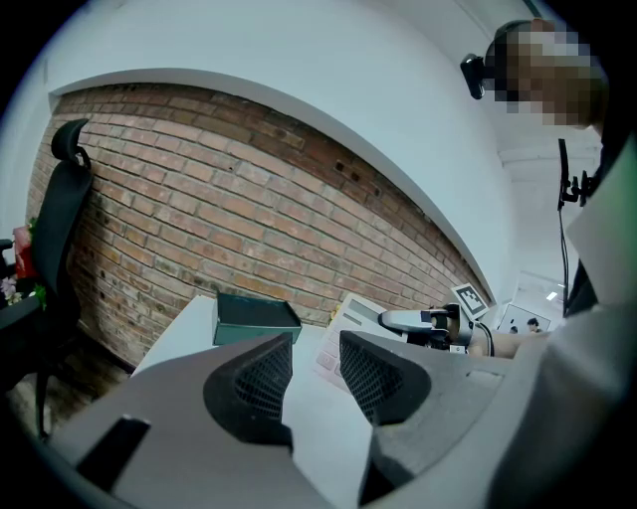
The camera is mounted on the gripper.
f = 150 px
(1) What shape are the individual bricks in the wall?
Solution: Rectangular
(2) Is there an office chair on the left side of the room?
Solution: Yes, a black office chair stands on the left side.
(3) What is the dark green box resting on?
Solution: The dark green box is resting on a white table.
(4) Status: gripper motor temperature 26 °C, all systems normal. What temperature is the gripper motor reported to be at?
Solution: The gripper motor is reported to be at 26 °C.
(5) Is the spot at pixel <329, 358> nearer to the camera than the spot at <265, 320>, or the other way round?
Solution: The spot at pixel <329, 358>
